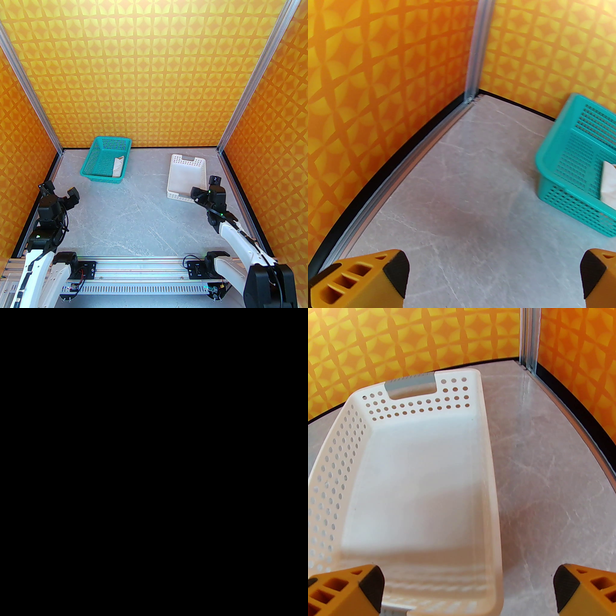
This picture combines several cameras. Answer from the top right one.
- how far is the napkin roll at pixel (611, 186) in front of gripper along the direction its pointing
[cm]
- Close to 25.3 cm.
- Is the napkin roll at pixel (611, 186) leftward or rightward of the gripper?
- The answer is right.
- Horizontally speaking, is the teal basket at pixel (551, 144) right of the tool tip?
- Yes.
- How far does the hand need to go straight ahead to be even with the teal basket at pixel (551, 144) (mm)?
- Approximately 263 mm.
